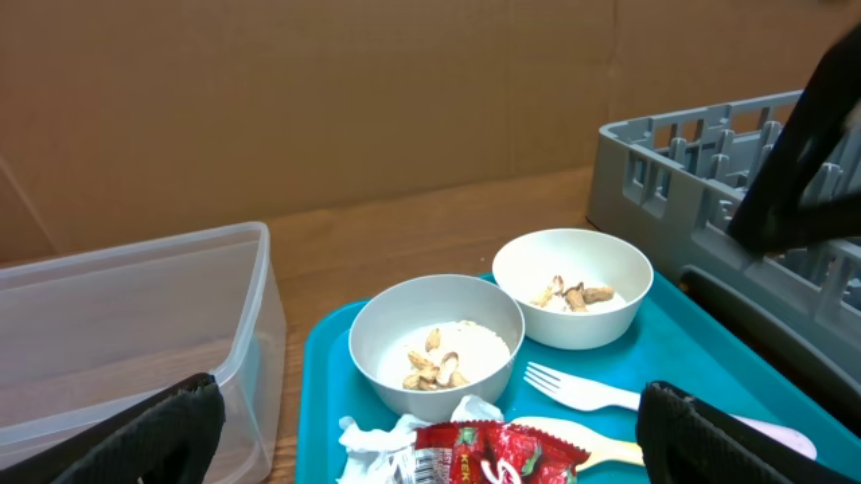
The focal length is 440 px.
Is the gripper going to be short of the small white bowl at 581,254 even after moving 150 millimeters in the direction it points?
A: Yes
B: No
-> A
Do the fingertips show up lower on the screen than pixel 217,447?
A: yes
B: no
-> B
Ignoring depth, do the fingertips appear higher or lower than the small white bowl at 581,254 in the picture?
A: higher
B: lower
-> B
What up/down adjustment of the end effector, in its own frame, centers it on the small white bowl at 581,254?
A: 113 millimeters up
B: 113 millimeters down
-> B
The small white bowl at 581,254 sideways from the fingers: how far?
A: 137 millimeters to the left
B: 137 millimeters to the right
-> B
